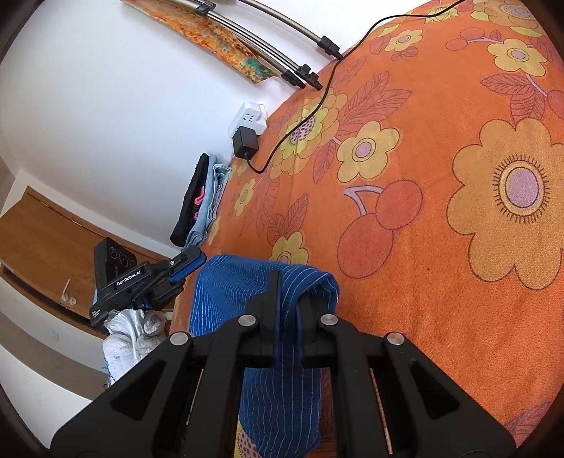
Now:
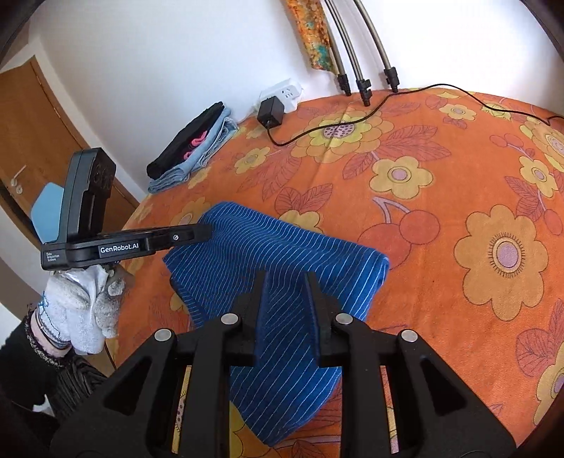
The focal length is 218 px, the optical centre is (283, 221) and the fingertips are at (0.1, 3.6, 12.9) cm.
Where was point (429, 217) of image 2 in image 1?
[406, 186]
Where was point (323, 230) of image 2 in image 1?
[307, 249]
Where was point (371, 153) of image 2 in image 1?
[332, 140]
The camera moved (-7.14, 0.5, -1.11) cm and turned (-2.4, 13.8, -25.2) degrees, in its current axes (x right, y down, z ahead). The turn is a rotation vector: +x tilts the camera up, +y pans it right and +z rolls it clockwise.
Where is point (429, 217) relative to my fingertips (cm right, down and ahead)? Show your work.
Same point in image 1: (406, 186)
Lens distortion: too large to triangulate
Depth: about 15.8 cm
Right of the camera: about 12.7 cm
Down from the camera: about -0.4 cm
From the fingertips = (right, down, depth) - fingertips = (12.7, -0.4, 15.8) - (0.1, 3.6, 12.9) = (12.6, -4.0, 2.9) cm
Between the fingers? no
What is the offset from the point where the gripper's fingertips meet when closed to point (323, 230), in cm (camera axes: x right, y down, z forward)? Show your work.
Same point in image 1: (307, 249)
Lens distortion: small
With the camera's turn undone = (307, 249) rotated by (2.4, -13.8, 25.2) degrees = (244, 236)
Disparity in x = 244 - 323 = -79 px
Pixels from centre = 244 - 283 = -39 px
Depth = (focal length * move right - pixels from centre * move ahead) / disparity = (218 * (-7.14) - (-39) * (-1.11)) / (-79) = (-1556.52 - 43.29) / (-79) = -1599.81 / (-79) = 20.3 cm
Right of the camera = (x - centre x) * depth / focal length = (323 - 283) * 20.3 / 218 = 3.7 cm
Down from the camera = (y - centre y) * depth / focal length = (230 - 221) * 20.3 / 218 = 0.8 cm
From the fingertips = (right, down, depth) - fingertips = (3.7, 0.8, 20.3) - (0.1, 3.6, 12.9) = (3.6, -2.8, 7.4) cm
Between the fingers? no
